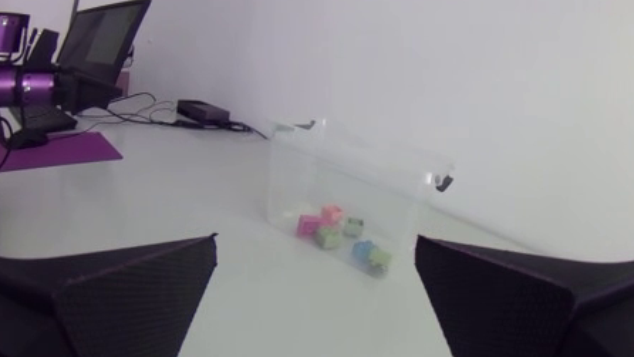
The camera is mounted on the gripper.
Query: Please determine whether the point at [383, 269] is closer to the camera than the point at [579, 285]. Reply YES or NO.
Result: NO
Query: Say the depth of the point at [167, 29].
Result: 1625 mm
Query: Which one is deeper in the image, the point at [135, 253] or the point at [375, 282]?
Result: the point at [375, 282]
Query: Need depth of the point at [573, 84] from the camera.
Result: 556 mm
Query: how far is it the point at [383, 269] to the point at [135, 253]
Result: 433 mm
